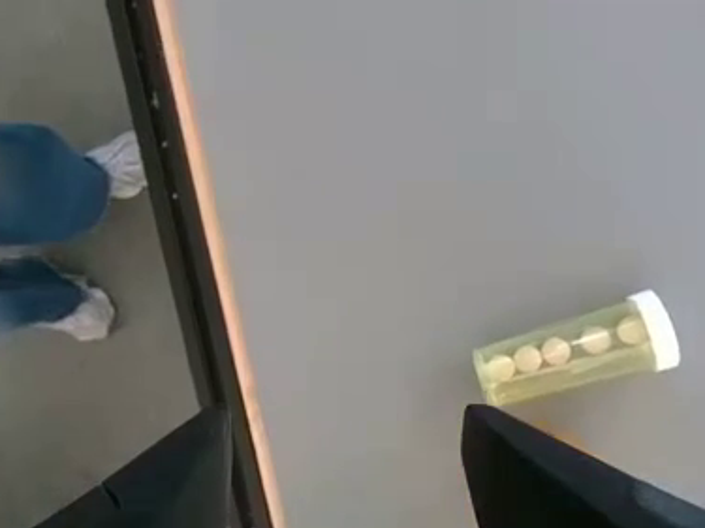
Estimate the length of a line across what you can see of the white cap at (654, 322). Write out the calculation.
Actual size ≈ 2.6 cm
Edges: (643, 292), (672, 368)
Size in pixels = sqrt((672 - 643)^2 + (368 - 292)^2) = 81 px
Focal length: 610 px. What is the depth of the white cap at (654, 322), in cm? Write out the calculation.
Distance = focal length * actual size / size in pixels = 610 * 2.6 / 81 = 19.6 cm
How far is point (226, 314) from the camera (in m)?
0.26
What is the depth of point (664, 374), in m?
0.21
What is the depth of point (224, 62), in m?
0.24
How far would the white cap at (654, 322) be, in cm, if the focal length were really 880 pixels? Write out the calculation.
Distance = focal length * actual size / size in pixels = 880 * 2.6 / 81 = 28.2 cm
